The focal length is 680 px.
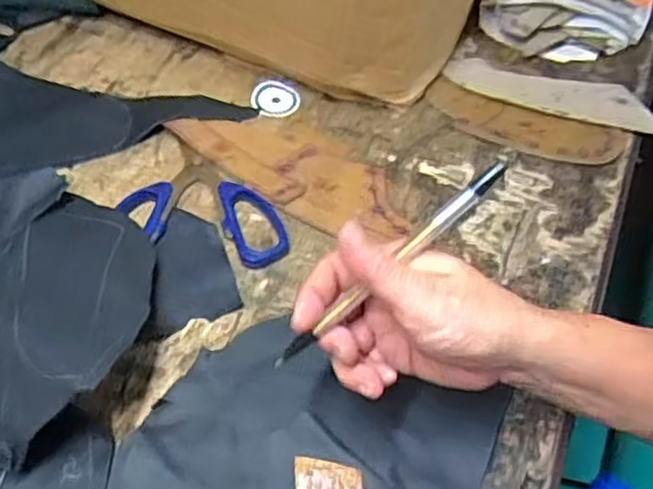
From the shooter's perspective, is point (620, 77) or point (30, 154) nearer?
point (30, 154)

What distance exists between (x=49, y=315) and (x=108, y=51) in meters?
0.31

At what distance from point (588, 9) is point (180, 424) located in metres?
0.50

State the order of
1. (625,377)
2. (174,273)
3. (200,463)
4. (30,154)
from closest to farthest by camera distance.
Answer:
1. (625,377)
2. (200,463)
3. (174,273)
4. (30,154)

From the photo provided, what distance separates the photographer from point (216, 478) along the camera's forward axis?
0.37 meters

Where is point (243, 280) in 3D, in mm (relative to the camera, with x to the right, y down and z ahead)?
(-56, 26, 465)

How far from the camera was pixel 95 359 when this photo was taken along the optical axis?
34.6 centimetres

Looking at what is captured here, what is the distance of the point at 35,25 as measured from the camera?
642 millimetres

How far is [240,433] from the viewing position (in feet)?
1.25

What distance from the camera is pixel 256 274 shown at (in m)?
0.47

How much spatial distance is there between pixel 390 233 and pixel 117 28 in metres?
0.33

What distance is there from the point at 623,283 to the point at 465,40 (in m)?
1.05

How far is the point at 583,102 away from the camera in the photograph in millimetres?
602

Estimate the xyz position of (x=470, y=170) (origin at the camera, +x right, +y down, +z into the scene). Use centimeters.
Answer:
(11.1, -5.4, 54.6)

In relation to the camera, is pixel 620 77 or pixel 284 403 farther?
pixel 620 77

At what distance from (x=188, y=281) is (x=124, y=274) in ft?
0.16

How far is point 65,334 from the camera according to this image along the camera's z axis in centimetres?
36.8

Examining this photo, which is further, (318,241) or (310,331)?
(318,241)

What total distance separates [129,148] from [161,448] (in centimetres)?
26.3

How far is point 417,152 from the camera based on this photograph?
0.56 m

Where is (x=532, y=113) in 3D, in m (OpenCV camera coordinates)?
(0.170, -0.104, 0.589)

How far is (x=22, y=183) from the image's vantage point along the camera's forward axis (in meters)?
0.49

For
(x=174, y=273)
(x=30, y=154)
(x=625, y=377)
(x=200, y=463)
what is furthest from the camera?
(x=30, y=154)
